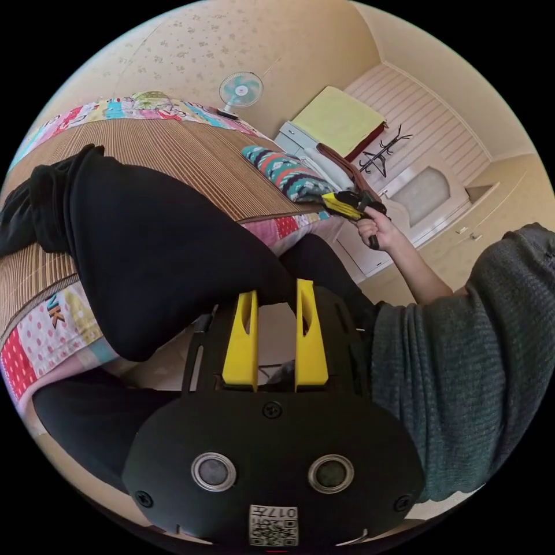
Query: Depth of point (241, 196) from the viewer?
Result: Estimated at 17.9 in.
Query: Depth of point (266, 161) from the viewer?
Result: Estimated at 24.6 in.
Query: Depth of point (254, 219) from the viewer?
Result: Estimated at 17.3 in.
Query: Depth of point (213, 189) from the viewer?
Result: Estimated at 15.3 in.
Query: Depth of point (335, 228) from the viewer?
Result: Estimated at 42.9 in.
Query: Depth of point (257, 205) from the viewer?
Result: Estimated at 18.9 in.
